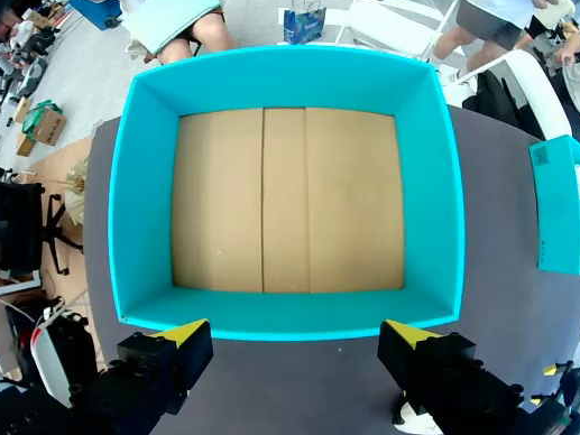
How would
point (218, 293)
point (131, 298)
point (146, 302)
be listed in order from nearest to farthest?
point (131, 298) → point (146, 302) → point (218, 293)

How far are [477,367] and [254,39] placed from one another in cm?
170.4

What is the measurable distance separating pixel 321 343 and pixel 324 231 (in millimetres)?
173

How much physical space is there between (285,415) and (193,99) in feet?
1.787

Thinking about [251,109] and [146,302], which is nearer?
[146,302]

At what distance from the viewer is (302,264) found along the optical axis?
1.077 ft

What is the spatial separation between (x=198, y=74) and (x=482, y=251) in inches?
20.95

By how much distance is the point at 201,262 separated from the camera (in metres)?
0.332

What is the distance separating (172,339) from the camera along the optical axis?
76 mm

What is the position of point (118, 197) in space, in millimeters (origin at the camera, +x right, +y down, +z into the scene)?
(-191, -25, 213)

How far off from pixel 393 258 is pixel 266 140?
0.846ft

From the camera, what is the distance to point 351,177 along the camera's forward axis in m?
0.336

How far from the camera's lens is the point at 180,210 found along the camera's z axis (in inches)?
13.34

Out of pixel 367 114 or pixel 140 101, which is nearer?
pixel 140 101

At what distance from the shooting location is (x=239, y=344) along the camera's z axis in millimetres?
327

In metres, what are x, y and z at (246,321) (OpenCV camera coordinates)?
(-0.045, 0.105, 0.222)

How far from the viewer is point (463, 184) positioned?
336mm

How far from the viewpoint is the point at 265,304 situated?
277 millimetres

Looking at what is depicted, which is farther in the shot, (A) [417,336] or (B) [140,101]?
(B) [140,101]

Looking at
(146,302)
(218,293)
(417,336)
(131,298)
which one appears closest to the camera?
(417,336)

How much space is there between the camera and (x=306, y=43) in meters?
1.190

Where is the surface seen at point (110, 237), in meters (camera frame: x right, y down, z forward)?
(-0.193, 0.017, 0.202)

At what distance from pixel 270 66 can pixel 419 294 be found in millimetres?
347
